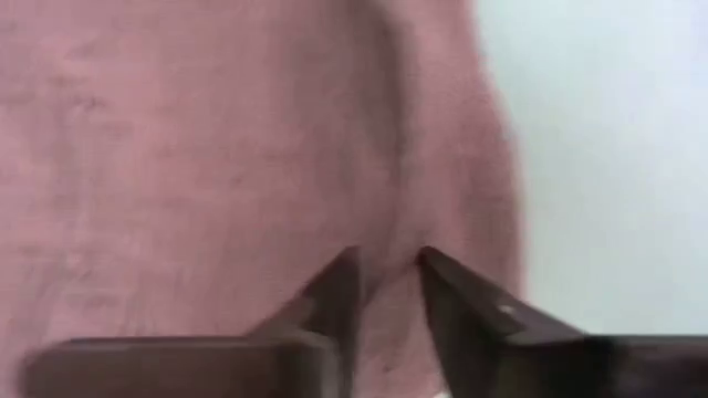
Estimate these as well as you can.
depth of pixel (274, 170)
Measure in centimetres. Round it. 15 cm
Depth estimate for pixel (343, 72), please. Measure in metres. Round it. 0.14 m
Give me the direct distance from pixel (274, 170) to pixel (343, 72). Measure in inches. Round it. 2 in
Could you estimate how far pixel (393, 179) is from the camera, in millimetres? 139 mm
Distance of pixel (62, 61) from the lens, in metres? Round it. 0.14 m
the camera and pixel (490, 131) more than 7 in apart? nope
